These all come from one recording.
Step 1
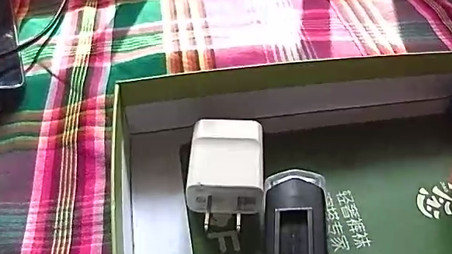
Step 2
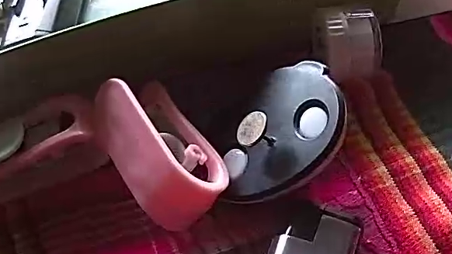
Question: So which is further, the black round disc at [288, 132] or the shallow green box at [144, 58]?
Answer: The shallow green box is the more distant one.

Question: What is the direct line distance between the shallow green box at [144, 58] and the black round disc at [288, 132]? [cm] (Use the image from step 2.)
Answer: Estimated: 5.7 cm.

